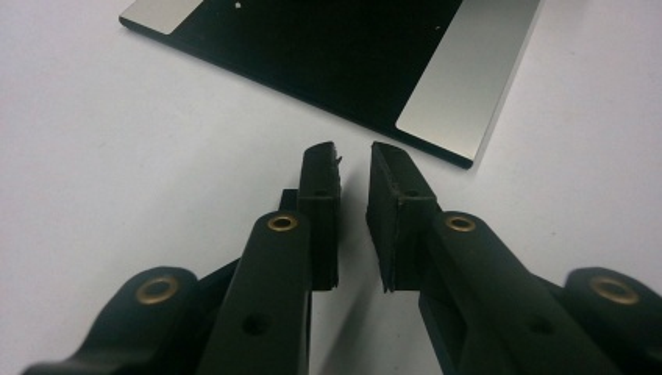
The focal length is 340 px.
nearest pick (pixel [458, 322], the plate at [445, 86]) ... Pixel [458, 322].
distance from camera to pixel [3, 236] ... 109 millimetres.
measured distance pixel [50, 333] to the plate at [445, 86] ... 153 millimetres.
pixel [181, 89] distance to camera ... 135 millimetres.
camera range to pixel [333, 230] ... 78 millimetres.
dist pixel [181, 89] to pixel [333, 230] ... 96 millimetres.
